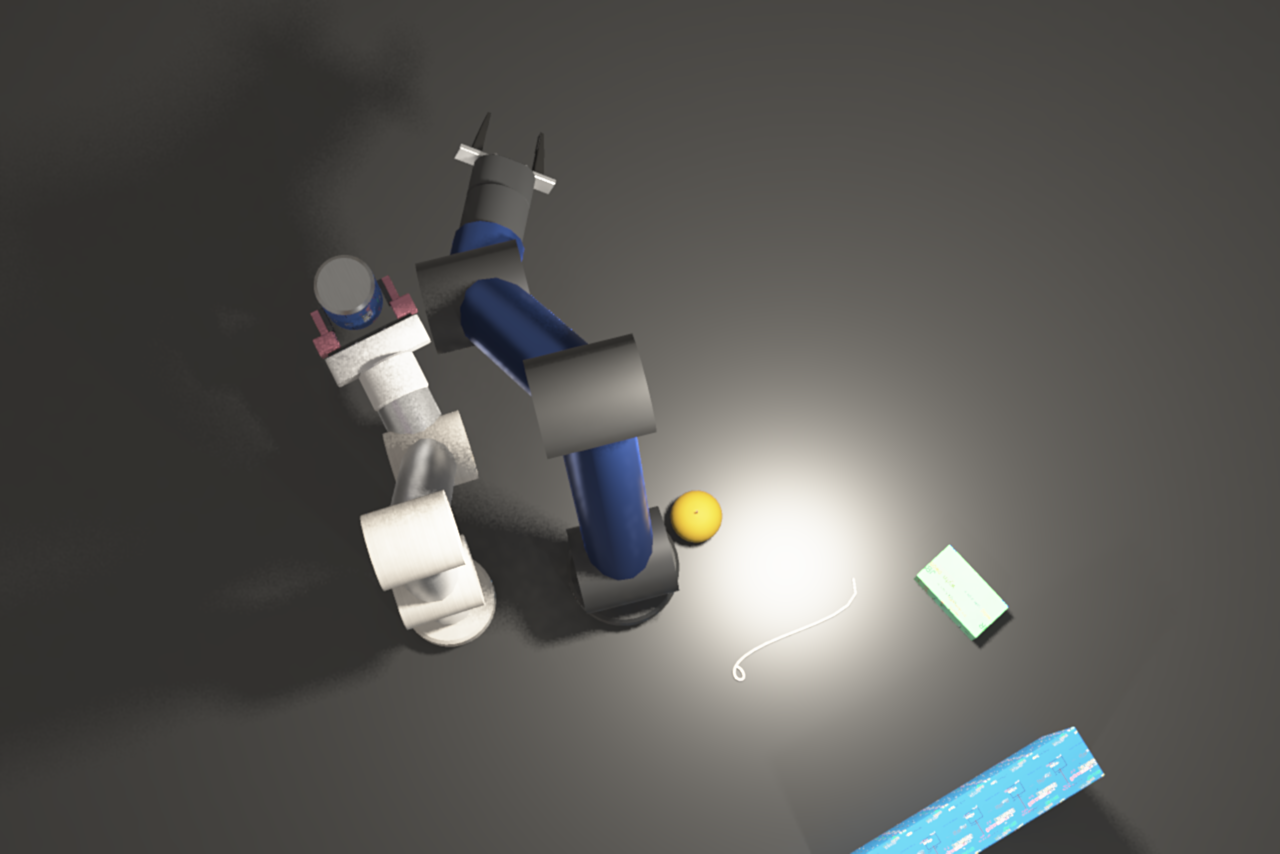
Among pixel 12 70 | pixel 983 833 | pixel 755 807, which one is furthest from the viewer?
pixel 12 70

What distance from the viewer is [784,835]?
2.46 metres

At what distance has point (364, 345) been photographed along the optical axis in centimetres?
240.3

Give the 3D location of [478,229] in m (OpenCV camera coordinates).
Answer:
(-0.166, -0.203, 2.241)

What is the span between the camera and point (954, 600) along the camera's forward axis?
2.47 meters

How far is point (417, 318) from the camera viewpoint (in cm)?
241.0

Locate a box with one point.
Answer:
[960, 592]

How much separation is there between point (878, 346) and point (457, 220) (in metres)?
0.52

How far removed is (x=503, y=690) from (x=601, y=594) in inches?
7.65

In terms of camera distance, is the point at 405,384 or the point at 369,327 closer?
the point at 405,384

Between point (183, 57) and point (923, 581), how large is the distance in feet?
3.56

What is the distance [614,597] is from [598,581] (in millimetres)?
29

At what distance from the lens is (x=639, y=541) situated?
2308 millimetres

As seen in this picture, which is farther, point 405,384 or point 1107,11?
point 1107,11

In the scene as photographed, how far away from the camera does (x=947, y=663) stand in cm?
249.2

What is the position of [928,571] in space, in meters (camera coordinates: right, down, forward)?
(0.328, 0.164, 2.476)

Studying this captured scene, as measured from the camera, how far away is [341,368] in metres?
2.40

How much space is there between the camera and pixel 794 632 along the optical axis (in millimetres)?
2497
